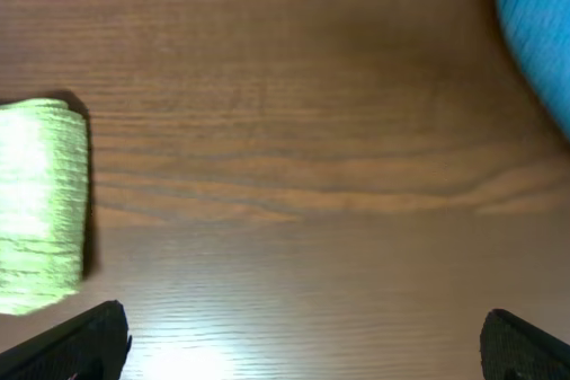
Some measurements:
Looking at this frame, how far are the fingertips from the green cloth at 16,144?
28.0 cm, roughly.
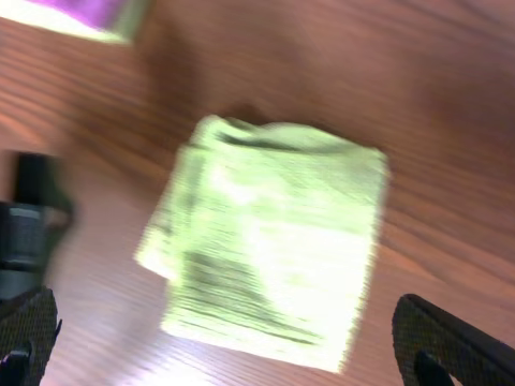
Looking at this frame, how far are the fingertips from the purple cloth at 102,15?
29.0 cm, roughly.
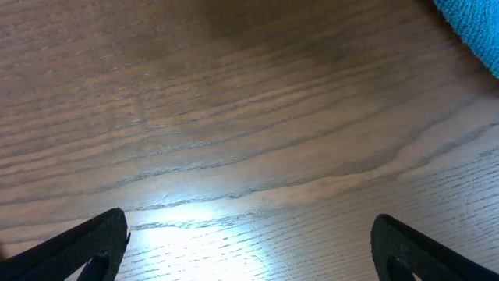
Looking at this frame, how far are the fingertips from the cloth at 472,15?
19.7 cm, roughly.
